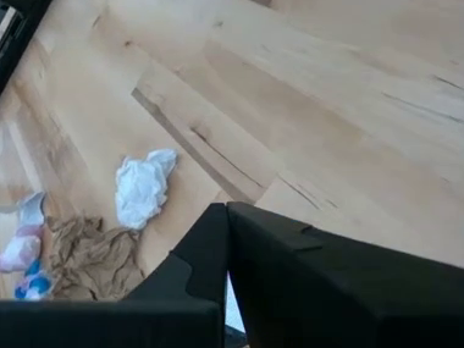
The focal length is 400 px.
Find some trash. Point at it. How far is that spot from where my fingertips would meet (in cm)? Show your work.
Where the fingertips would meet: at (225, 216), depth ≈ 10.9 cm
Trash: at (141, 177), depth ≈ 32.4 cm
Ahead = object depth − fingertip depth = 32.4 − 10.9 = 21.5 cm
Right of the fingertips ≈ -4.9 cm
Down from the fingertips ≈ 0.5 cm
Total distance = √(ahead² + right² + down²) = √(21.5² + (-4.9)² + 0.5²) = 22.1 cm
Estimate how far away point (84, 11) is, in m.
0.541
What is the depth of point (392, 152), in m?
0.222
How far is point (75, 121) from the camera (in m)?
0.474
